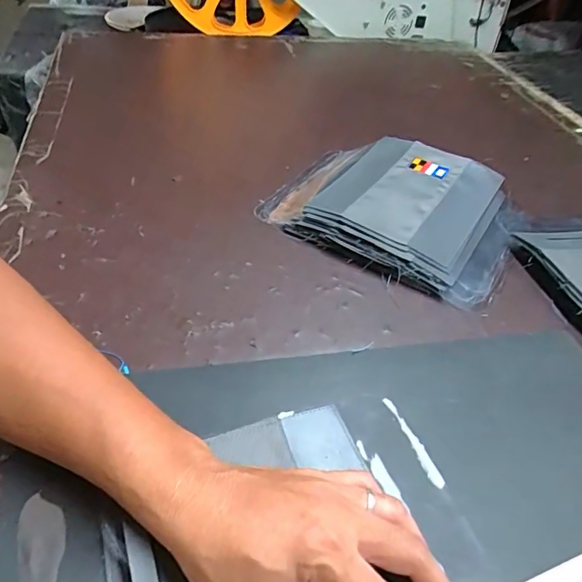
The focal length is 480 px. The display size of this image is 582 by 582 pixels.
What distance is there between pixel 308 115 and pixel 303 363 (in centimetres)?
94.3

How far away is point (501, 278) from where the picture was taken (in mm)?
521

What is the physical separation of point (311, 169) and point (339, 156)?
5.3 centimetres

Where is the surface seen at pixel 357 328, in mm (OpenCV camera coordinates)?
(61, 34, 445)

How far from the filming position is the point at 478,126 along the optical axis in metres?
1.03

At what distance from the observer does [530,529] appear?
12.64 inches

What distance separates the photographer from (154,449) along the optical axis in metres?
0.28

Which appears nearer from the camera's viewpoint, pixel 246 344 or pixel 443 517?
pixel 443 517

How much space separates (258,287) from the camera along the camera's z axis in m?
0.48

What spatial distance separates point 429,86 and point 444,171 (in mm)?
437

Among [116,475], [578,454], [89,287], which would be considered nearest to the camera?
[116,475]

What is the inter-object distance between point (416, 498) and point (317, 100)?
1.01m

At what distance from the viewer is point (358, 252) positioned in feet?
1.69

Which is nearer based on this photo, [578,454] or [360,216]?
[578,454]

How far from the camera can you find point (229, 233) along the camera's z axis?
547mm

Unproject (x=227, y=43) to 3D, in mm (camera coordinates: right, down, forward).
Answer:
(-145, -563, 1096)

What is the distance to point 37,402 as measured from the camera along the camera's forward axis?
279 millimetres

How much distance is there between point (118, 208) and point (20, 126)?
2.299ft

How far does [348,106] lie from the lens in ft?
3.64

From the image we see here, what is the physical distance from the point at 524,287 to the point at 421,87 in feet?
2.07

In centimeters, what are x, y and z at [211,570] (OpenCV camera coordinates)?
(-4.0, 14.2, 24.5)

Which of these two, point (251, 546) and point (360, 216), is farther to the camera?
point (360, 216)

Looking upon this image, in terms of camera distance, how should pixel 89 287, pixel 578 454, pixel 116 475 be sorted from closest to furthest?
pixel 116 475 < pixel 578 454 < pixel 89 287
